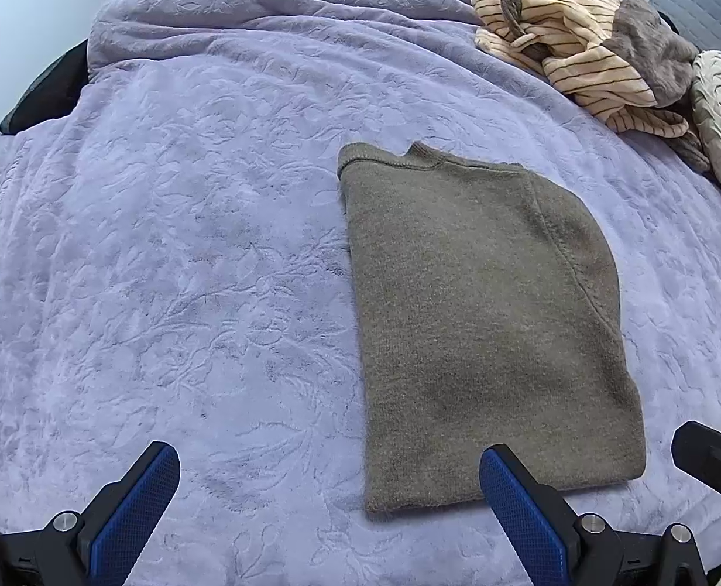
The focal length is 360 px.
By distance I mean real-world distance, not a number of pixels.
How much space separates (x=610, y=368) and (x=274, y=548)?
0.267 meters

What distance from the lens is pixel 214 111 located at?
363 millimetres

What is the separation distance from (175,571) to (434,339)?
9.60 inches

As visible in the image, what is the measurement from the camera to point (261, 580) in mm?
172

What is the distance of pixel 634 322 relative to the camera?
26.2cm

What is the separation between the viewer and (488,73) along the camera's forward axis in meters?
0.419

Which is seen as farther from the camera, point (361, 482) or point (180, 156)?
point (180, 156)

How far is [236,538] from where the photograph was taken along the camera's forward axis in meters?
0.185

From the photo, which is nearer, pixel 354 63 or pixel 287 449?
pixel 287 449

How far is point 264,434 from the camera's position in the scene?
220 mm

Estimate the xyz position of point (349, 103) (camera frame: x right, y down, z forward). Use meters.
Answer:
(-0.007, -0.216, 0.369)

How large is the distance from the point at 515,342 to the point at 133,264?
0.318m

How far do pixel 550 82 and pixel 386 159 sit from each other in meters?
0.341

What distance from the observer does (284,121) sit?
1.158ft

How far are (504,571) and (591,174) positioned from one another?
1.362 feet

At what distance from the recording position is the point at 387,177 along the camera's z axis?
30.5 centimetres

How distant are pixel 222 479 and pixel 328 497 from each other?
7.3cm

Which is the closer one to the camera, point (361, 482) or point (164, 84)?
point (361, 482)

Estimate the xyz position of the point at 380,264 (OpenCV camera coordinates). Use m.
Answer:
(0.014, -0.021, 0.264)

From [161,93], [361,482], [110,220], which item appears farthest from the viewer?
[161,93]

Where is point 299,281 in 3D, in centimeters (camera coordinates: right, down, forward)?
(-4.6, -0.9, 27.2)

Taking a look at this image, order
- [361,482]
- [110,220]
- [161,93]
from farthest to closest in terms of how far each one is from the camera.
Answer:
[161,93] → [110,220] → [361,482]

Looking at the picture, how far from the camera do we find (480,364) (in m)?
0.221
